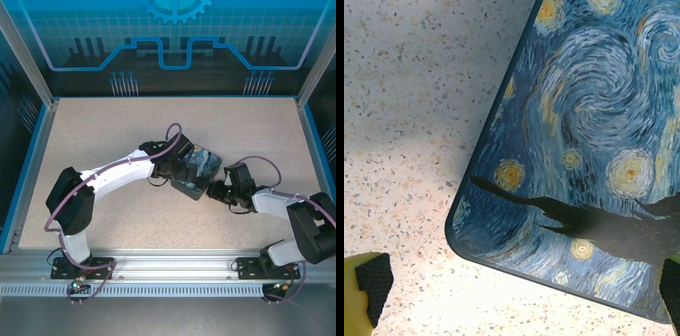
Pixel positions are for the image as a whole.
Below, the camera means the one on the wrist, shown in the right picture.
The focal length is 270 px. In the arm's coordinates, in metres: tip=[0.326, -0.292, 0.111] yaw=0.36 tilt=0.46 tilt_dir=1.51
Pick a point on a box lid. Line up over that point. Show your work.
Box lid: at (610, 140)
Where the gripper would land: (511, 244)
Gap right in the image: about 0.043 m
Gap up in the image: about 0.045 m
Image right, in the arm's axes = (cos(yaw), sin(yaw)) = (cos(0.36), sin(0.36)) = (0.936, 0.352)
Image up, in the arm's axes = (-sin(yaw), cos(yaw)) = (-0.352, 0.936)
Move = gap right * image right + gap up * image up = 0.043 * (0.936, 0.352) + 0.045 * (-0.352, 0.936) = (0.024, 0.057) m
Goal = tip + move = (0.326, -0.292) + (0.024, 0.057) = (0.350, -0.235) m
Length of the move = sqrt(0.024^2 + 0.057^2) = 0.062 m
Lined up before the move (within 0.02 m)? 0.062 >= 0.02, so no
